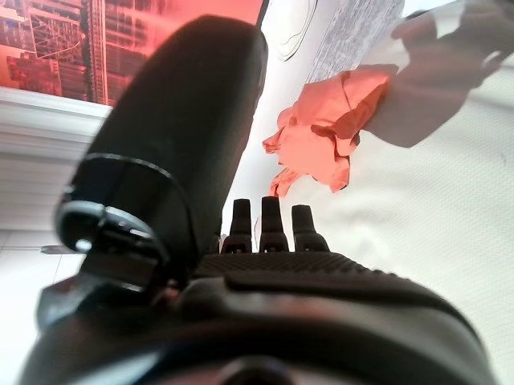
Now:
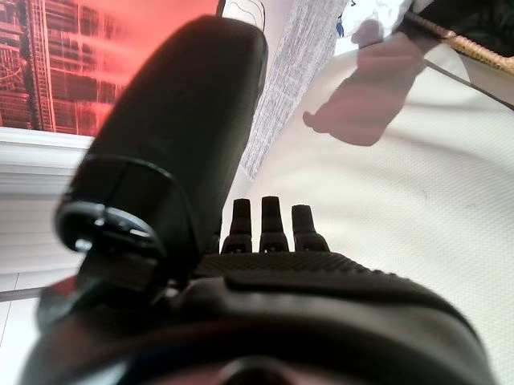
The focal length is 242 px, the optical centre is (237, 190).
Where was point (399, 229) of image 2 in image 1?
[467, 197]
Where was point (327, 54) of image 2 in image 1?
[386, 28]
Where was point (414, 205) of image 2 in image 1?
[487, 171]
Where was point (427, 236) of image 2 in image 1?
[501, 204]
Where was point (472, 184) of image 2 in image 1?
out of view
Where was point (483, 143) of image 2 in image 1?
out of view
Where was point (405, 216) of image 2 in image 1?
[476, 182]
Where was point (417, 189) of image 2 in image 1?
[493, 153]
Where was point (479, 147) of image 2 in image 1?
out of view
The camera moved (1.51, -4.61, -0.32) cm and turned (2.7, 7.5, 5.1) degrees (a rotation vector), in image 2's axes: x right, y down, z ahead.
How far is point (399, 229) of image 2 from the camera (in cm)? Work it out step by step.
Match in image 1: (467, 197)
Lens distortion: small
Without the rotation = (467, 197) rotated by (-2.7, -7.5, -5.1) degrees = (413, 190)
Shift in y = 190 − 229 = -39 px
Pixels from centre = 190 − 190 = 0 px
Depth = (focal length × move down − pixels from centre × move ahead) ÷ shift = (242 × (-4.61) − 0 × (-0.32)) ÷ (-39) = (-1115.62 − 0) ÷ (-39) = -1115.62 ÷ (-39) = 28.6 cm
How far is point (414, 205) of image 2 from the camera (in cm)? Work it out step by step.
Match in image 1: (487, 171)
Lens distortion: small
Without the rotation = (487, 171) rotated by (-2.7, -7.5, -5.1) degrees = (426, 166)
Shift in y = 166 − 205 = -39 px
Pixels from centre = 166 − 190 = -24 px
Depth = (focal length × move down − pixels from centre × move ahead) ÷ shift = (242 × (-4.61) − (-24) × (-0.32)) ÷ (-39) = (-1115.62 − 7.68) ÷ (-39) = -1123.3 ÷ (-39) = 28.8 cm
